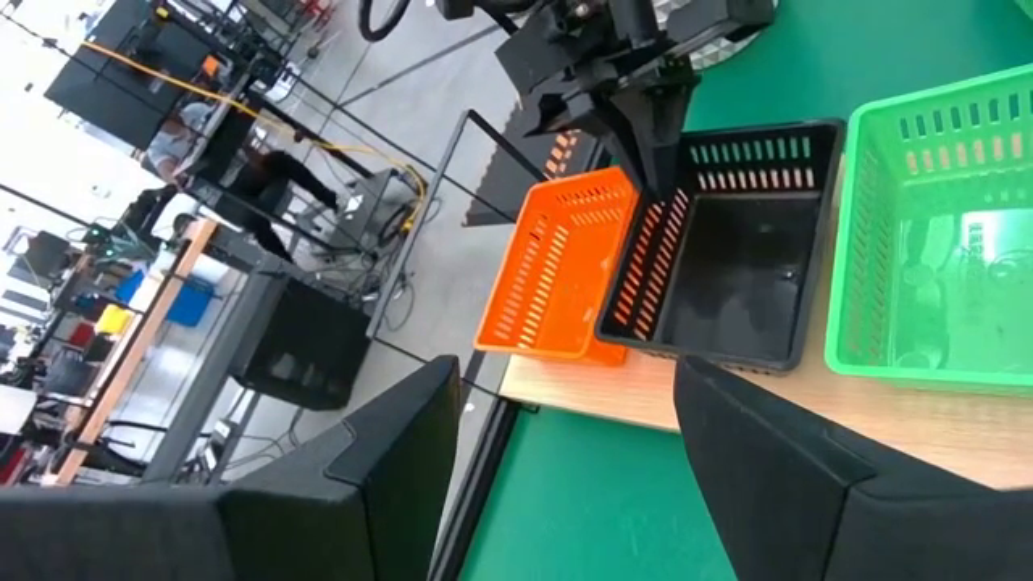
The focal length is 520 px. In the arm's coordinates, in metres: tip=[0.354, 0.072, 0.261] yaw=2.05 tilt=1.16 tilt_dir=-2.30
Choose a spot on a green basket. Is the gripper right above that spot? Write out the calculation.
Green basket: pixel (930, 309)
Spot straight below the gripper: (840, 568)
Offset right in the image ~ 0.084 m
Offset up in the image ~ 0.106 m
Image right, in the arm's axes = (cos(yaw), sin(yaw)) = (cos(2.05), sin(2.05)) = (-0.461, 0.887)
Image up, in the arm's axes = (-sin(yaw), cos(yaw)) = (-0.887, -0.461)
Move = offset right * image right + offset up * image up = 0.084 * (-0.461, 0.887) + 0.106 * (-0.887, -0.461) = (-0.133, 0.026) m
New position = tip + move = (0.354, 0.072) + (-0.133, 0.026) = (0.221, 0.098) m
Distance to move = sqrt((-0.133)**2 + 0.026**2) = 0.136 m
Lined up (within 0.02 m)? 0.136 >= 0.02, so no
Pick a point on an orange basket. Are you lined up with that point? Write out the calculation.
Orange basket: pixel (578, 208)
Spot straight below the gripper: (840, 568)
Offset right in the image ~ -0.098 m
Offset up in the image ~ 0.284 m
Image right, in the arm's axes = (cos(yaw), sin(yaw)) = (cos(2.05), sin(2.05)) = (-0.461, 0.887)
Image up, in the arm's axes = (-sin(yaw), cos(yaw)) = (-0.887, -0.461)
Move = offset right * image right + offset up * image up = -0.098 * (-0.461, 0.887) + 0.284 * (-0.887, -0.461) = (-0.207, -0.218) m
New position = tip + move = (0.354, 0.072) + (-0.207, -0.218) = (0.147, -0.146) m
Distance to move = sqrt((-0.207)**2 + (-0.218)**2) = 0.301 m
Lined up (within 0.02 m)? 0.301 >= 0.02, so no
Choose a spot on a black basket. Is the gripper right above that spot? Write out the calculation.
Black basket: pixel (715, 280)
Spot straight below the gripper: (840, 568)
Offset right in the image ~ -0.014 m
Offset up in the image ~ 0.177 m
Image right, in the arm's axes = (cos(yaw), sin(yaw)) = (cos(2.05), sin(2.05)) = (-0.461, 0.887)
Image up, in the arm's axes = (-sin(yaw), cos(yaw)) = (-0.887, -0.461)
Move = offset right * image right + offset up * image up = -0.014 * (-0.461, 0.887) + 0.177 * (-0.887, -0.461) = (-0.151, -0.094) m
New position = tip + move = (0.354, 0.072) + (-0.151, -0.094) = (0.203, -0.022) m
Distance to move = sqrt((-0.151)**2 + (-0.094)**2) = 0.178 m
Lined up (within 0.02 m)? 0.178 >= 0.02, so no
